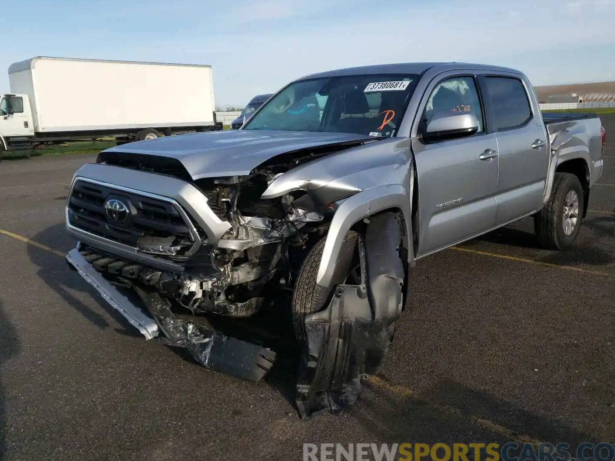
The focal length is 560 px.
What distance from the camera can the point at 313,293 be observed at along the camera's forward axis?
10.4 feet

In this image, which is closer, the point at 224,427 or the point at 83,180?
the point at 224,427

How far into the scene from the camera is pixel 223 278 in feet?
10.4

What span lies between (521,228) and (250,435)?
5.59 metres

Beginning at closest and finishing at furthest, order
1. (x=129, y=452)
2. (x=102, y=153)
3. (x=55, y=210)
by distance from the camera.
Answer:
(x=129, y=452) → (x=102, y=153) → (x=55, y=210)

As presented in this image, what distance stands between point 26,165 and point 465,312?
18228mm

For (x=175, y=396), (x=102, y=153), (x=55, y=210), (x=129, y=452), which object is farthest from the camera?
(x=55, y=210)

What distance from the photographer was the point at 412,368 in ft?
11.9

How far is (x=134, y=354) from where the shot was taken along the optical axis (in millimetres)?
3889

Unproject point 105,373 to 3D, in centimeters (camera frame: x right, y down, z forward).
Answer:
(-129, 91, 363)

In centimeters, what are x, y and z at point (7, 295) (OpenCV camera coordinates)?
(-272, 59, 514)

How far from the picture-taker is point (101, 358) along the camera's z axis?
3.85 metres

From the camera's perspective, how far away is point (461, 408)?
3.15 m

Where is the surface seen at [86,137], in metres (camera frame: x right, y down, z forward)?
(-8.80, -3.69, 22.45)

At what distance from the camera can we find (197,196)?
10.3 ft

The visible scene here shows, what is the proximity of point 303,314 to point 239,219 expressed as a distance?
2.13 feet

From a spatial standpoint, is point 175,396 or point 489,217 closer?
point 175,396

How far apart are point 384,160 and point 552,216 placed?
3037 millimetres

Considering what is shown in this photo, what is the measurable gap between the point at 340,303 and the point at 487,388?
1.08m

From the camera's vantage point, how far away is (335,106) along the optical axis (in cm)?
470

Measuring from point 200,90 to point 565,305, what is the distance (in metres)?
22.8

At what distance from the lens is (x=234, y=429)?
300cm

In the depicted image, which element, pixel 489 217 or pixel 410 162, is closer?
pixel 410 162
